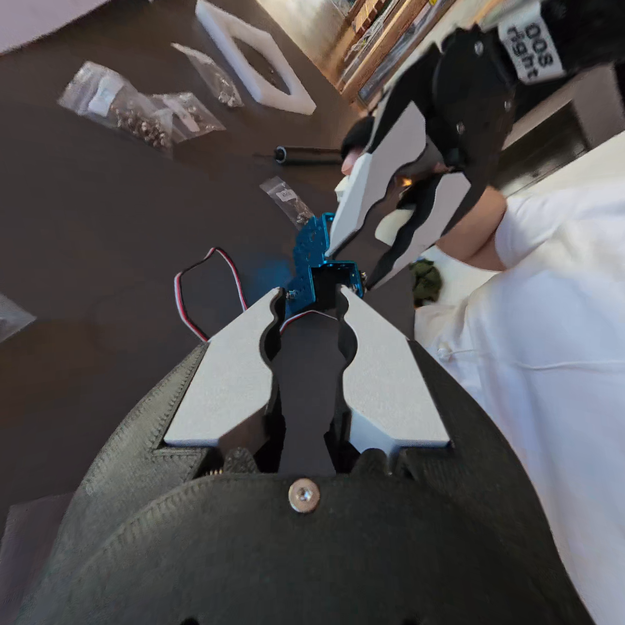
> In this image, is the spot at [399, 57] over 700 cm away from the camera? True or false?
False.
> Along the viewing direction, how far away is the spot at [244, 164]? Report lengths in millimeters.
About 239 mm.
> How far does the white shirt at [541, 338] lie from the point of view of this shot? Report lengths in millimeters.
About 223 mm.
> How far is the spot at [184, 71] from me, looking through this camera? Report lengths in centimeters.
About 23.6 cm.
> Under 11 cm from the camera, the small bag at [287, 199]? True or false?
False.
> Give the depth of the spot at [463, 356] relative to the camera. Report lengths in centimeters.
About 26.7 cm.
